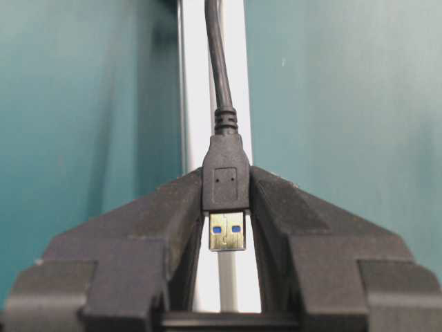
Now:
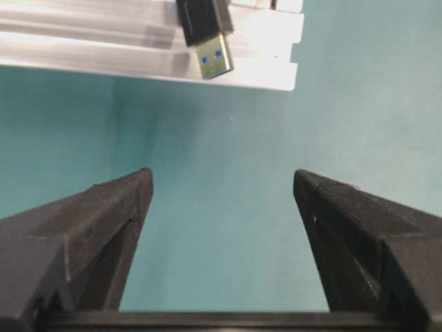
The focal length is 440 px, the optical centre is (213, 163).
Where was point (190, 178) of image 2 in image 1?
out of view
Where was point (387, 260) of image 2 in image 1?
on the gripper
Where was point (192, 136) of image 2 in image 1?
out of view
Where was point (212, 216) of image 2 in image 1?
out of view
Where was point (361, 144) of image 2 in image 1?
out of view
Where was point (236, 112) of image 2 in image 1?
out of view
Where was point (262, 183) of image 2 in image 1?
out of view
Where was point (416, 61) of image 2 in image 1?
out of view
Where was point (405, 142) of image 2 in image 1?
out of view
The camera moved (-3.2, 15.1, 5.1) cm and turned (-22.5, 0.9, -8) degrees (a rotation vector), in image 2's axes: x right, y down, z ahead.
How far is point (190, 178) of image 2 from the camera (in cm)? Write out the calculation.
In image 1: out of view, so can't triangulate
Depth ≈ 20.3 cm
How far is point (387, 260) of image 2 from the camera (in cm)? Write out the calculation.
In image 1: it moves with the camera, so can't triangulate
Depth ≈ 8.8 cm
